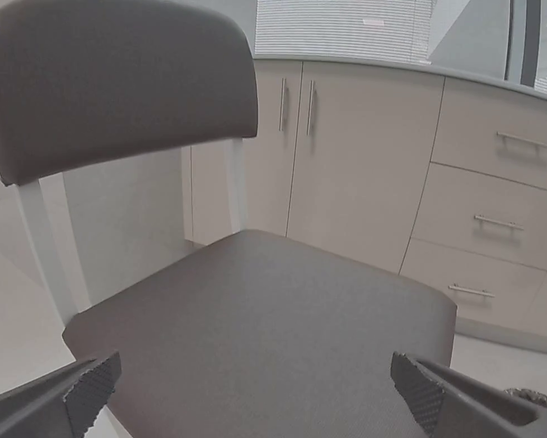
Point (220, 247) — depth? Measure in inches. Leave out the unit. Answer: 17.8
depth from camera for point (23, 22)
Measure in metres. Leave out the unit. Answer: 0.166
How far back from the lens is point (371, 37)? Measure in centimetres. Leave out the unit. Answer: 108.6
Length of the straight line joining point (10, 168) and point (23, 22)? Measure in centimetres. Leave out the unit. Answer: 13.2
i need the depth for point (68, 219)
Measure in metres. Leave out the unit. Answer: 0.624
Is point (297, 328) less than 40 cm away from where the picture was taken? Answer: Yep
